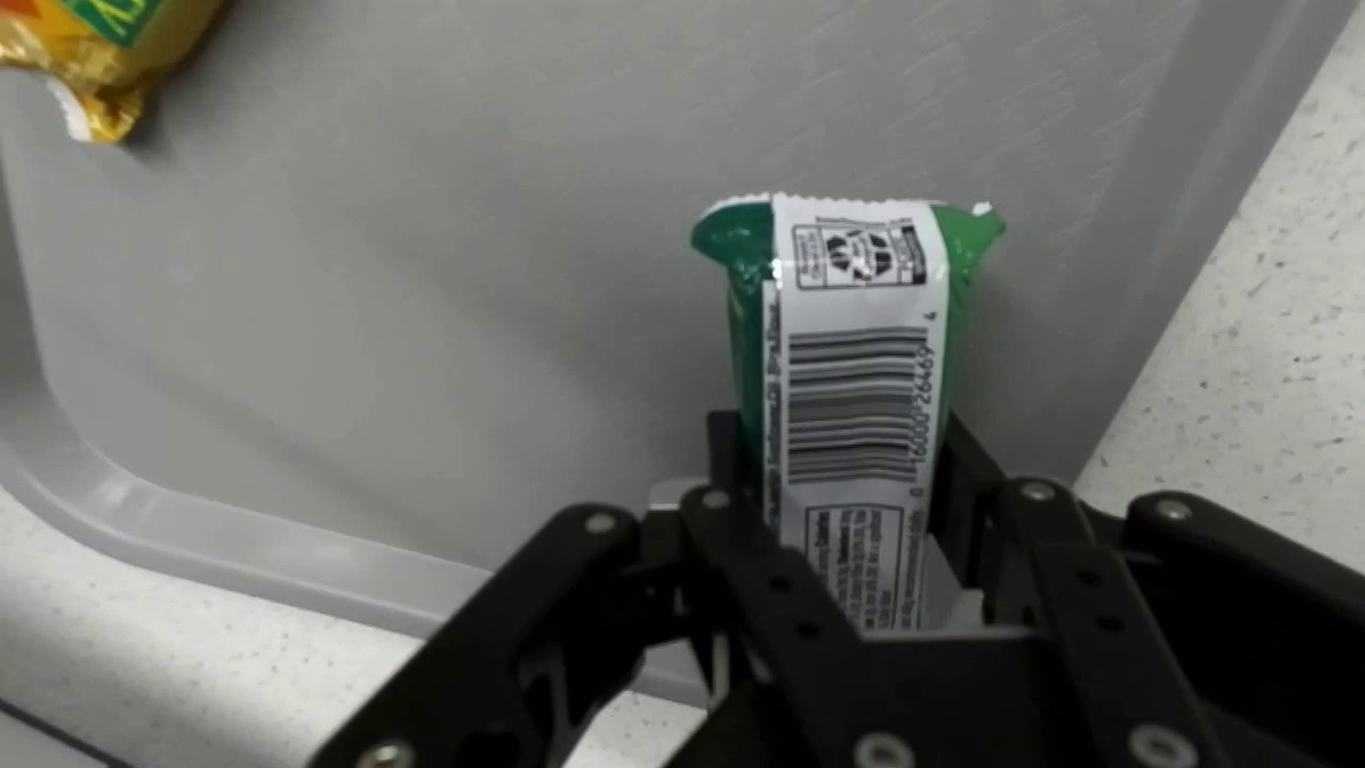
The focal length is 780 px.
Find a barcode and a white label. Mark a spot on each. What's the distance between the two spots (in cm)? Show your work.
Barcode: at (860, 371), depth ≈ 13.7 cm
White label: at (855, 294), depth ≈ 13.1 cm
Offset across the image ≈ 1.3 cm
Depth offset = 13.7 − 13.1 = 0.6 cm
Straight-line distance = √(offset across the image² + depth offset²) = √(1.3² + 0.6²) = 1.4 cm
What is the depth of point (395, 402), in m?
0.22
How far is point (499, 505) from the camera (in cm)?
23.8
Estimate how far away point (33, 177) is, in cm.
20.3
